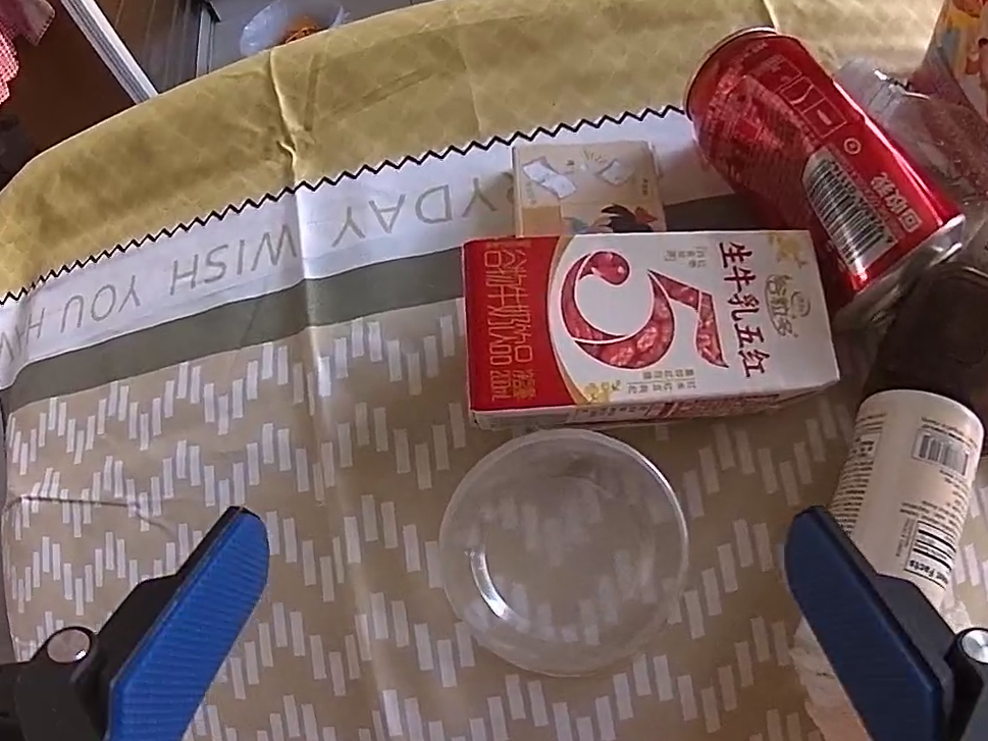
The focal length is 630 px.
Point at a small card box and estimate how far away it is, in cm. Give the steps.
Pixel: (588, 189)
Edge pixels: (514, 191), (658, 184)
Apparent size = √((658 - 514)² + (191 - 184)²) = 144 px
Actual size ≈ 5.7 cm
Distance = focal length · actual size / apparent size = 630 · 5.7 / 144 = 24.9 cm
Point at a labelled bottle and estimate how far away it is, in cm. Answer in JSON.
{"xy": [904, 489], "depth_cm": 15.6}
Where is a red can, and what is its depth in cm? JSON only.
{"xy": [823, 173], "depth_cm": 18.1}
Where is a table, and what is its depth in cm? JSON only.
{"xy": [349, 713], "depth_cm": 18.5}
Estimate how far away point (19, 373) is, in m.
0.249
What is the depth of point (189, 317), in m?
0.250
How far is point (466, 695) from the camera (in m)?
0.186
